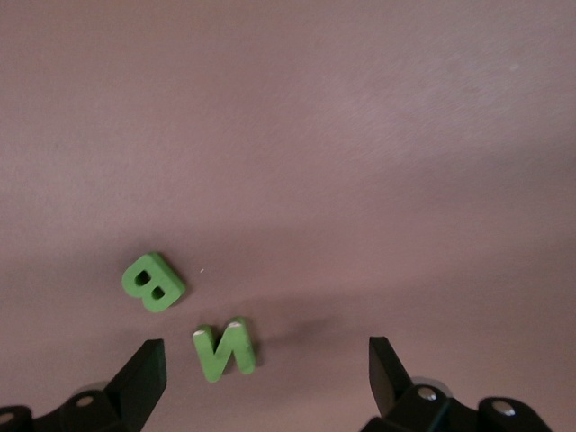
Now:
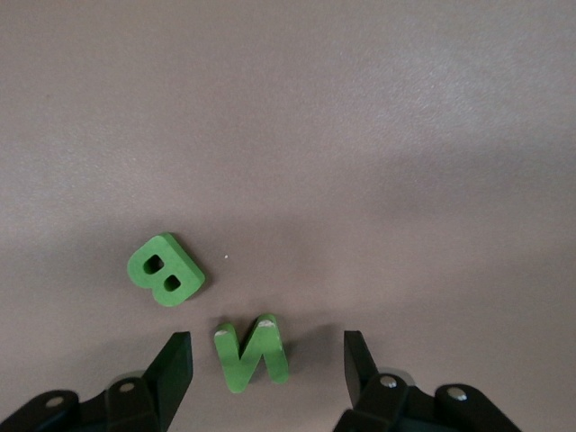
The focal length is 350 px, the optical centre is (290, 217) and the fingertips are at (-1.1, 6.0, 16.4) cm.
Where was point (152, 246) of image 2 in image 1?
[141, 263]
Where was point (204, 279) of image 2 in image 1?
[184, 289]
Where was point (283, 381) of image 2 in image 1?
[250, 372]
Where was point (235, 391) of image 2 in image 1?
[211, 380]
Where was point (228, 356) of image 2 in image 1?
[204, 352]
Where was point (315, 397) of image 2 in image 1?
[286, 385]
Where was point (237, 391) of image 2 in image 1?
[213, 381]
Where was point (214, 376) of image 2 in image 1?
[194, 368]
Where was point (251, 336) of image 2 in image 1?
[222, 335]
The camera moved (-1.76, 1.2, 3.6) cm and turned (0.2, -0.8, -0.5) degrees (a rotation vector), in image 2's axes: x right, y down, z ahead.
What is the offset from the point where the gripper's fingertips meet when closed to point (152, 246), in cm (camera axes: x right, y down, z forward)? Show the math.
Match in image 1: (141, 263)
Lens distortion: small
Without the rotation = (141, 263) rotated by (-0.2, 0.8, 0.5) degrees = (146, 263)
Parallax in y = 263 - 246 = 17 px
Pixels from centre = 263 - 217 = 46 px
Depth = (focal length * move down - pixels from centre * move ahead) / parallax = (350 * 1.2 - 46 * 3.6) / 17 = (420 - 165.6) / 17 = 254.4 / 17 = 15.0 cm
Right of the camera = (x - centre x) * depth / focal length = (152 - 290) * 15.0 / 350 = -5.9 cm
Down from the camera = (y - centre y) * depth / focal length = (246 - 217) * 15.0 / 350 = 1.2 cm
From the fingertips = (right, down, depth) - fingertips = (-5.9, 1.2, 15.0) - (-1.1, 6.0, 16.4) = (-4.8, -4.8, -1.4) cm
Between the fingers? no
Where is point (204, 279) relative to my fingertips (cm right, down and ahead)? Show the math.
Match in image 1: (184, 289)
Lens distortion: small, but the point shifts too little to triangulate reliably
Estimated depth ≈ 16.1 cm
Right of the camera = (x - centre x) * depth / focal length = (204 - 290) * 16.1 / 350 = -4.0 cm
Down from the camera = (y - centre y) * depth / focal length = (279 - 217) * 16.1 / 350 = 2.9 cm
From the fingertips = (right, down, depth) - fingertips = (-4.0, 2.9, 16.1) - (-1.1, 6.0, 16.4) = (-2.9, -3.1, -0.3) cm
Between the fingers? no
